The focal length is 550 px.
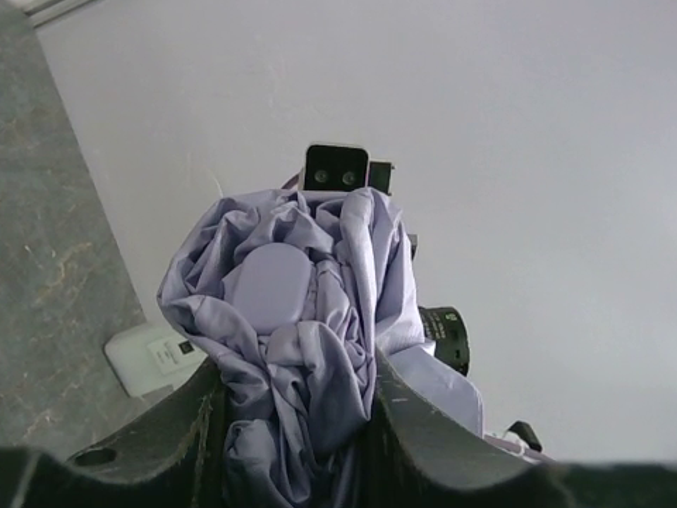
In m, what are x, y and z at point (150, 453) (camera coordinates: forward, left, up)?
(0.074, 0.026, -0.028)

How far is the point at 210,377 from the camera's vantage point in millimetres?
112

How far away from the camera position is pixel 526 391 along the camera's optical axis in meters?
0.83

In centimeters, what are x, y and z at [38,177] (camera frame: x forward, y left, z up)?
(64.5, 36.0, 9.2)

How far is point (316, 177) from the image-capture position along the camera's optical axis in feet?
1.19

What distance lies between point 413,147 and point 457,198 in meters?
0.10

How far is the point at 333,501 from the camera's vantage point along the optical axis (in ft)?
0.34

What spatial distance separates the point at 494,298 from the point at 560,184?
19.0 cm

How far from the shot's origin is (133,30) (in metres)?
0.85

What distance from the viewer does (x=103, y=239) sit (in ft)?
2.48

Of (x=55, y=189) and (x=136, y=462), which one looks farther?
(x=55, y=189)

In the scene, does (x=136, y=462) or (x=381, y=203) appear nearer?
(x=136, y=462)

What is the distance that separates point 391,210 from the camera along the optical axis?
145 mm

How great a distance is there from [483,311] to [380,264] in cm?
72.7

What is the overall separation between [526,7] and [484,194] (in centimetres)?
27.3

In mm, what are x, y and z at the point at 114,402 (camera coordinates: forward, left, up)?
(614, 258, -172)

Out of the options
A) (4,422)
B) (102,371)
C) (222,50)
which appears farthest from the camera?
(222,50)

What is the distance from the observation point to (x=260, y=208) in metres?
0.13

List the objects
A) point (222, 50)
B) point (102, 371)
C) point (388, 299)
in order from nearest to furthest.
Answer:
point (388, 299), point (102, 371), point (222, 50)

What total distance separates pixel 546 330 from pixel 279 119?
505mm

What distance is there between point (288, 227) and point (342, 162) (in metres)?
0.24

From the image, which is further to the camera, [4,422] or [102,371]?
[102,371]

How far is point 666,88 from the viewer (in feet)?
2.68
